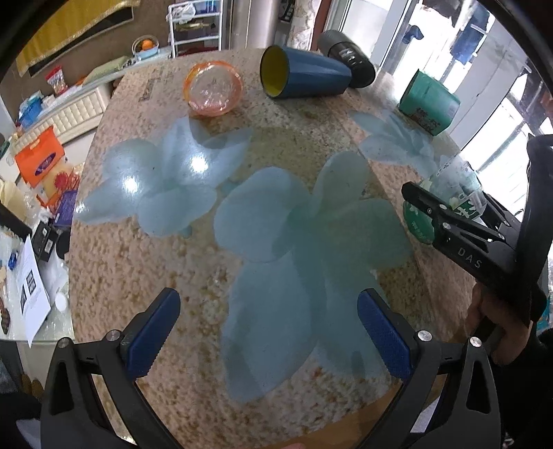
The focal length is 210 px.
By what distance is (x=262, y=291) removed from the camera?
14.6 centimetres

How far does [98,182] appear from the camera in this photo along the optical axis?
0.536 feet

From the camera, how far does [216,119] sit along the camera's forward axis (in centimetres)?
21.4

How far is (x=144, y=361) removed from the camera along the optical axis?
0.205ft

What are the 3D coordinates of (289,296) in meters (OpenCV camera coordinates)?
(0.013, 0.048, 0.146)

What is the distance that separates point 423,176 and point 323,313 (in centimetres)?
22.6

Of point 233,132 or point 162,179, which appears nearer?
point 162,179

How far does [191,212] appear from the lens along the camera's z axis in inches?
6.43

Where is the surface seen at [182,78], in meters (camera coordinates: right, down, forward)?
(-0.144, -0.244, 0.255)

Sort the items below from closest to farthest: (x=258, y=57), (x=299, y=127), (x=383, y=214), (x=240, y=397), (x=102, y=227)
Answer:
(x=240, y=397) → (x=102, y=227) → (x=383, y=214) → (x=299, y=127) → (x=258, y=57)

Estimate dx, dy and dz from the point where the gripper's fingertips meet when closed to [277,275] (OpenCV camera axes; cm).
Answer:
(0.4, -0.2, 2.1)

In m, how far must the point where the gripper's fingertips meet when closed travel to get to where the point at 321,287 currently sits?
0.04

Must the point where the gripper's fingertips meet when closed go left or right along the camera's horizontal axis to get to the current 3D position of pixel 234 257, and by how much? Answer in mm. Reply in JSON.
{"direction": "left", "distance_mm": 28}

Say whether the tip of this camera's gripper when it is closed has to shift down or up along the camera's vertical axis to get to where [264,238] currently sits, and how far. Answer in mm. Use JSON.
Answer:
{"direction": "up", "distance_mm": 28}

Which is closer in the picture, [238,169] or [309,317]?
[309,317]

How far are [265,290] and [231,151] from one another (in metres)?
0.13

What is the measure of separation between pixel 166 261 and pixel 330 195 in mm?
150

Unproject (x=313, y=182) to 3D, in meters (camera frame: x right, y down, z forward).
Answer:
(0.038, -0.043, 0.190)

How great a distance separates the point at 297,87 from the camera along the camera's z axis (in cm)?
21.5

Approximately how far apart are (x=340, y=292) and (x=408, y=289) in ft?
0.24

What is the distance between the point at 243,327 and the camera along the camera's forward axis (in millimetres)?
134

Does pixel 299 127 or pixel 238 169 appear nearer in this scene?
pixel 238 169

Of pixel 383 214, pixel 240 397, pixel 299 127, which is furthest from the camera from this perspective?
pixel 299 127

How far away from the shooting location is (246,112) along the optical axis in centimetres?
22.4

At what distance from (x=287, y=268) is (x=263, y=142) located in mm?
130

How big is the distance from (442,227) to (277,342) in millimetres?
139

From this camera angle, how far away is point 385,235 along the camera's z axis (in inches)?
6.97
